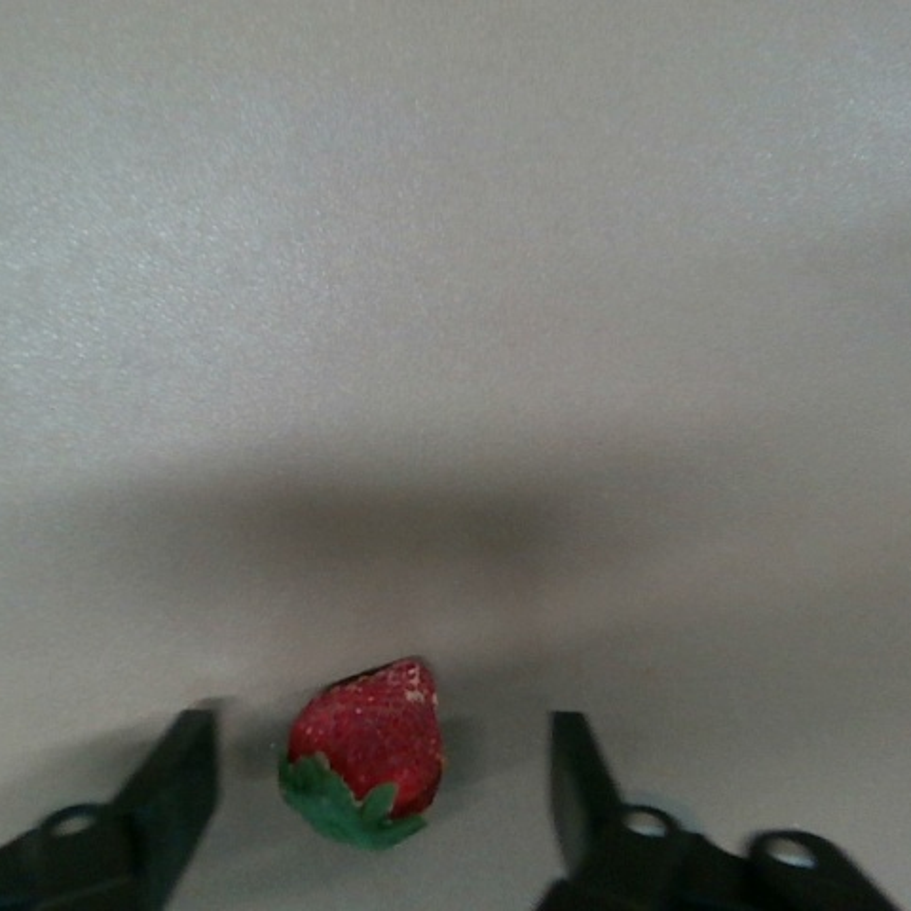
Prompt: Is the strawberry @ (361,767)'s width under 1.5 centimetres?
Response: nope

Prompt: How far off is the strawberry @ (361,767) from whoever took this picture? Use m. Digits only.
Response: 0.139

